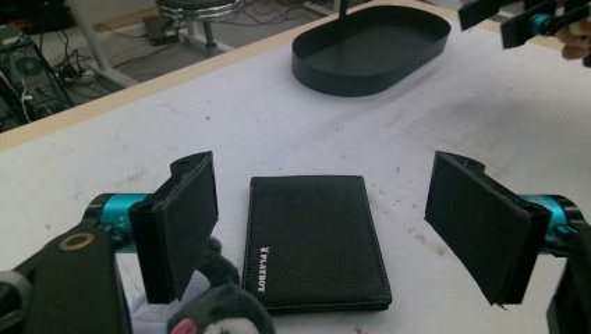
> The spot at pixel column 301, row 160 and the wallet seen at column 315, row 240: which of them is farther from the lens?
Farther: the spot at pixel column 301, row 160
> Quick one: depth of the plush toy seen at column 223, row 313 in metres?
0.144 m or so.
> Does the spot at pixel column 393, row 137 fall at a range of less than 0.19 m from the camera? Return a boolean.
False
